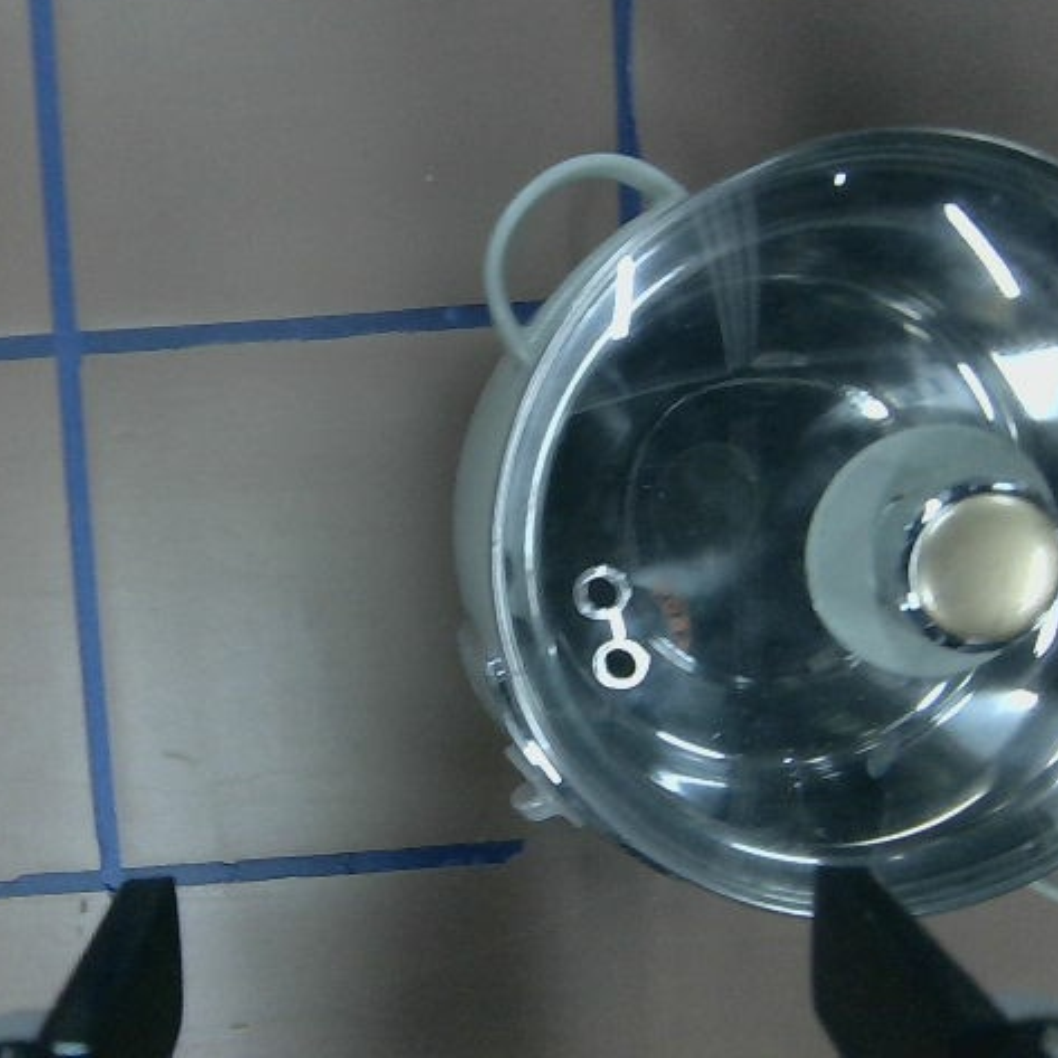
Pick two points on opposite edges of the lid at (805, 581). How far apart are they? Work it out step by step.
Real size ≈ 23.4 cm
Edges: (805, 148), (805, 911)
Apparent size = 911 - 148 = 763 px
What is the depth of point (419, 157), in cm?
42.5
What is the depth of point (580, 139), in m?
0.424
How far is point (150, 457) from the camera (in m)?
0.437
